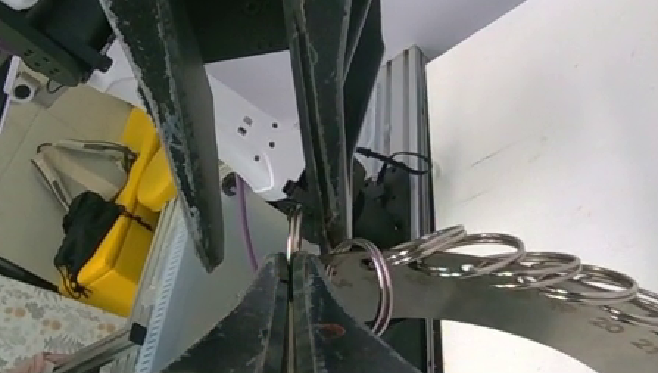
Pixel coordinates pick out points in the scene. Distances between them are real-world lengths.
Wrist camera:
Distance of the spot at (651, 279) relative to the spot at (78, 249)?

243.2 centimeters.

Distance of the spot at (87, 5) relative to the spot at (334, 192)?

39.6 centimeters.

Distance of the spot at (0, 123) relative to the spot at (411, 121)?

51.0 centimeters.

Tell me the distance from the viewpoint to the spot at (651, 279).

44.9 centimeters.

Find the depth of the spot at (87, 5).

47.4 centimeters.

Which lies at a shorter distance from the camera: the spot at (411, 121) or the spot at (211, 6)?

The spot at (211, 6).

